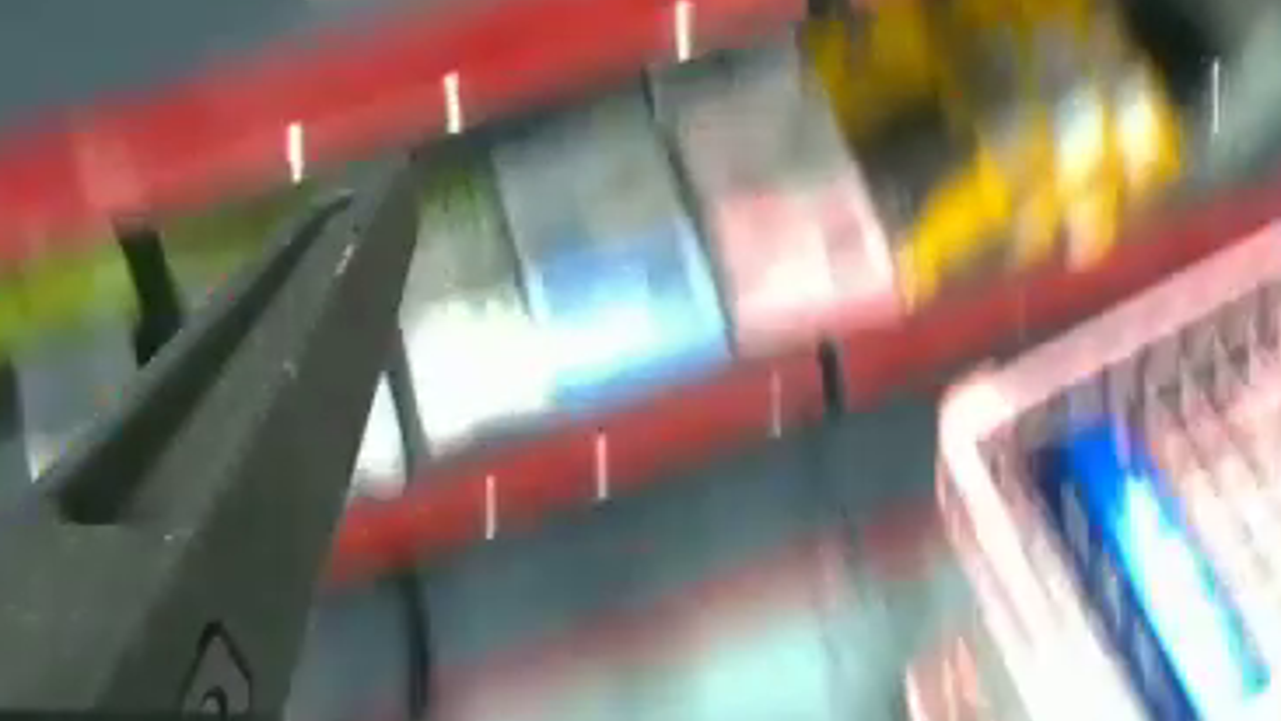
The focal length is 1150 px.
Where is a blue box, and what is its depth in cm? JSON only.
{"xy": [1153, 586], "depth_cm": 54.4}
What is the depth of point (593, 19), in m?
0.42
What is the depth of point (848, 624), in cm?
116.8
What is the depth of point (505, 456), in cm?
78.1
